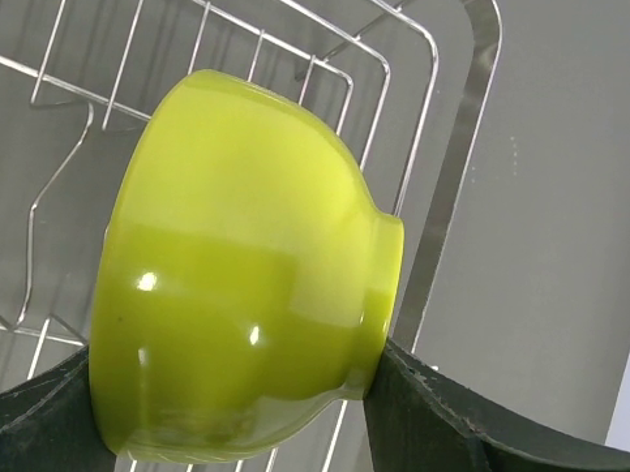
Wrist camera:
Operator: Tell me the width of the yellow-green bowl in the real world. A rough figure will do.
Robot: That'd be about 6 cm.
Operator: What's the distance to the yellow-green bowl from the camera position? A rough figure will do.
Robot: 10 cm, roughly.
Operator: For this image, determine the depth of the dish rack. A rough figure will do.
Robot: I'd say 23 cm.
